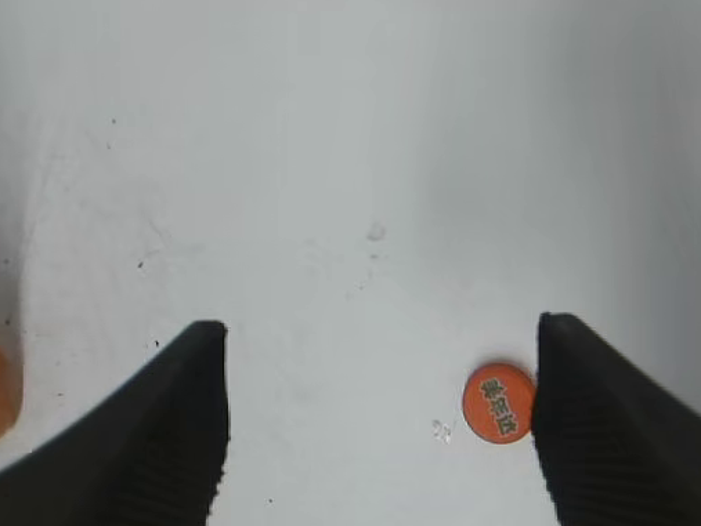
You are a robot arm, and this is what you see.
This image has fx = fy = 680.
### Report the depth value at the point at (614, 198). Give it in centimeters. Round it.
About 26cm.

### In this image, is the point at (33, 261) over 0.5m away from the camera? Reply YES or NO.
NO

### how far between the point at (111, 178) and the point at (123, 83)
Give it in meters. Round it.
About 0.04m, straight-line.

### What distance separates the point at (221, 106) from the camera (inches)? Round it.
About 12in from the camera.

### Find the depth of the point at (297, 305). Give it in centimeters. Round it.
About 29cm from the camera.

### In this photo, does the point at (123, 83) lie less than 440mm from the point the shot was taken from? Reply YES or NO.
YES

